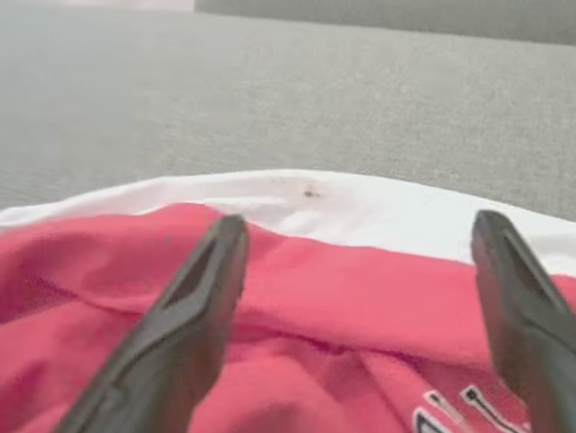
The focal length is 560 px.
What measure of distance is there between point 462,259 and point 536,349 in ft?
0.359

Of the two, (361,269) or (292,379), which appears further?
(361,269)

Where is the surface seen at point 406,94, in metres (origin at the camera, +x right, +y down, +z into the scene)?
(0.062, -0.063, 0.282)

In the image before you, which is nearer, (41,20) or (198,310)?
(198,310)

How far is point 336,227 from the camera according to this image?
20.4 cm

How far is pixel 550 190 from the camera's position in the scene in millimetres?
214

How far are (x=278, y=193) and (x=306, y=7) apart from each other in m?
0.352

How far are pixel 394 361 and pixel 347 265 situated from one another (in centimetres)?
4.2

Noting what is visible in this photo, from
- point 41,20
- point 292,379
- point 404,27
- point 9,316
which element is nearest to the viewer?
point 292,379

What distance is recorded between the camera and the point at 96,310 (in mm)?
178

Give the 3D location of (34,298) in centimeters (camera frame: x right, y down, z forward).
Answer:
(-7.7, 2.5, 18.2)

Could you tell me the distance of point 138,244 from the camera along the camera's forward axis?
0.600 ft

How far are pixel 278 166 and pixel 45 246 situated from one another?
104 millimetres

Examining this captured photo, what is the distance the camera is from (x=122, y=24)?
396mm

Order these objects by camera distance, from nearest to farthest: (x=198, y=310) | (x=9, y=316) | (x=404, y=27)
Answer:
(x=198, y=310), (x=9, y=316), (x=404, y=27)

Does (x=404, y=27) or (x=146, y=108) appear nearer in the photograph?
(x=146, y=108)

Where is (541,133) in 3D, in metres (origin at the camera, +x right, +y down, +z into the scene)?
(0.116, -0.038, 0.242)

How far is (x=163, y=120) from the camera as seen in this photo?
0.963ft

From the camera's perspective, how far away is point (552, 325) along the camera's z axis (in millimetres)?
78

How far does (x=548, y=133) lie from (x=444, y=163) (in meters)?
0.053

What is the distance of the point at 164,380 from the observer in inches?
3.06

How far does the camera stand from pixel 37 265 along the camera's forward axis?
0.595 feet

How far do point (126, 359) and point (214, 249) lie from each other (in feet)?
0.086
